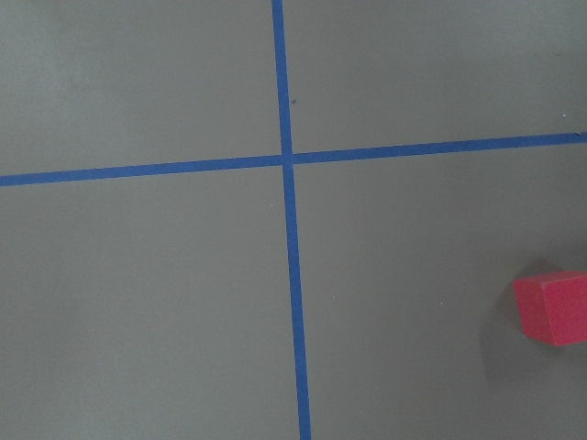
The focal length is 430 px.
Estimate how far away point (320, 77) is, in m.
0.416
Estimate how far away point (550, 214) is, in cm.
39.3
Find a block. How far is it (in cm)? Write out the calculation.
Pixel: (550, 307)
Edges: (549, 272), (549, 344)
Size in pixels = 344 - 272 = 72 px
Real size: about 6.0 cm
Depth = focal length * real size / size in pixels = 430 * 6.0 / 72 = 35.8 cm
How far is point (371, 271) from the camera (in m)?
0.396
